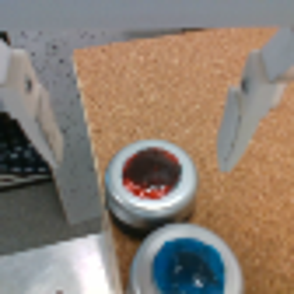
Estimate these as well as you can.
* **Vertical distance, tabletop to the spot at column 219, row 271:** 4 cm
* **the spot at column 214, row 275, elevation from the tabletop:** 4 cm
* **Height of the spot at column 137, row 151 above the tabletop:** 4 cm
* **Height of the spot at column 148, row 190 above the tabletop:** 4 cm
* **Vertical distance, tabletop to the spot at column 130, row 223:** 2 cm
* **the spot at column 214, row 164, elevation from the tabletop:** 0 cm
